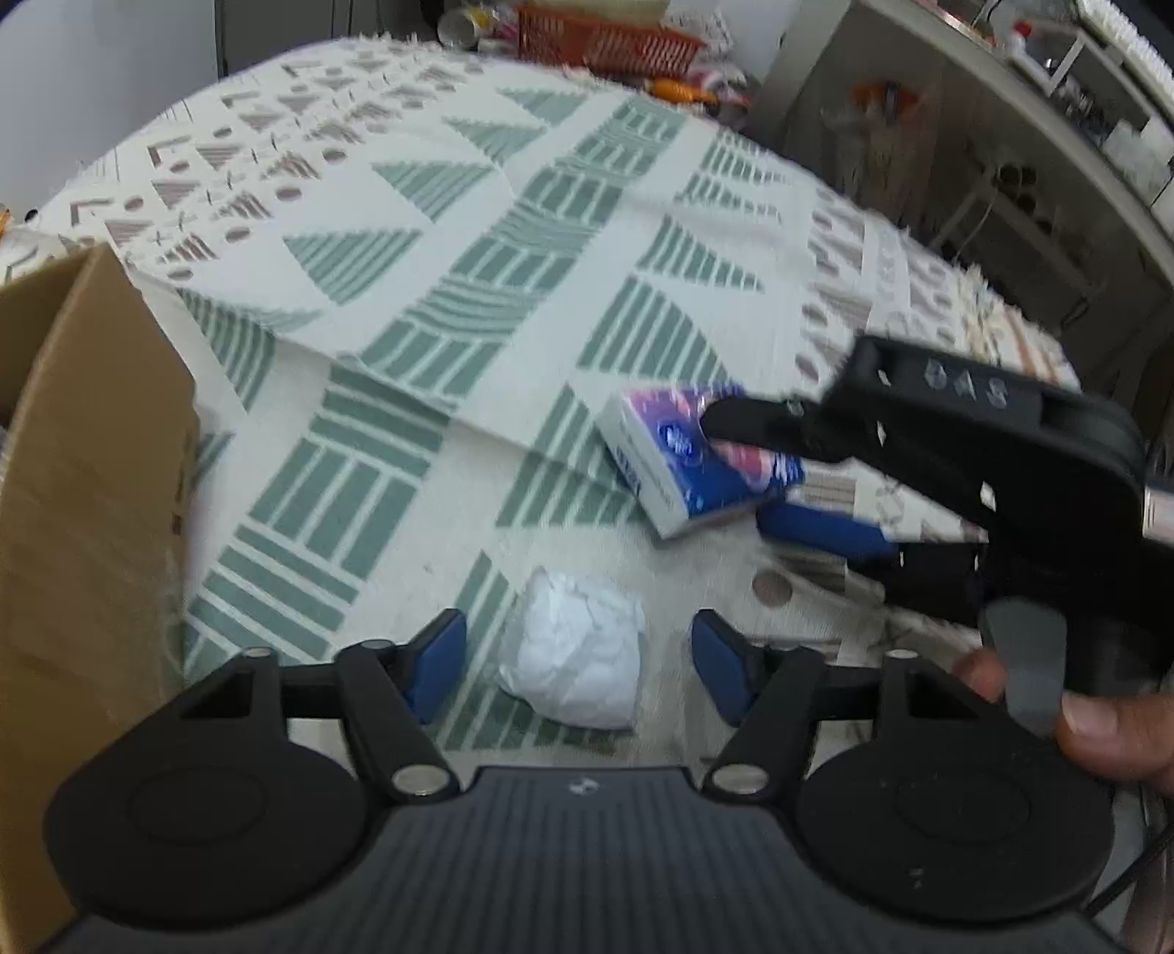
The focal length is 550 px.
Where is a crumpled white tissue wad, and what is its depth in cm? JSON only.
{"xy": [577, 660], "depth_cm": 14.2}
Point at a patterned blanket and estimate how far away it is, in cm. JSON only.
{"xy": [513, 243], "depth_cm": 26.3}
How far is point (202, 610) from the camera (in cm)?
14.8
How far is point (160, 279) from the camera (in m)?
0.194
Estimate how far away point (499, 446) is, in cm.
19.2
